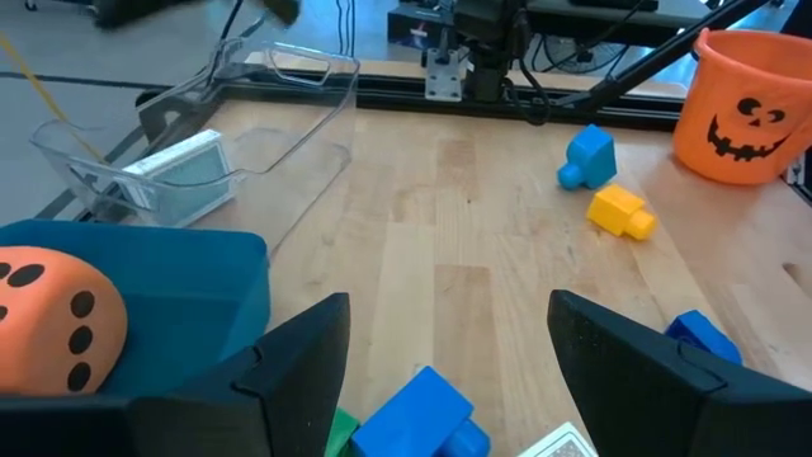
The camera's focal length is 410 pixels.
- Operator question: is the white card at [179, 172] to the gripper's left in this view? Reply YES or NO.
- YES
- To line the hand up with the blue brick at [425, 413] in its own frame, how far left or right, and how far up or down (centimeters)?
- It's 0.1cm left and 12.3cm down in the gripper's frame.
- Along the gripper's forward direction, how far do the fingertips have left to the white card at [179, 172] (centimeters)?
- Roughly 25.1cm.
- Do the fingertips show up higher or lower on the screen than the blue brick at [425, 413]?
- In the image, the fingertips appear higher than the blue brick at [425, 413].
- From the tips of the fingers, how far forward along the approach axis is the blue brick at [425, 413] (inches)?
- 3.5in more.
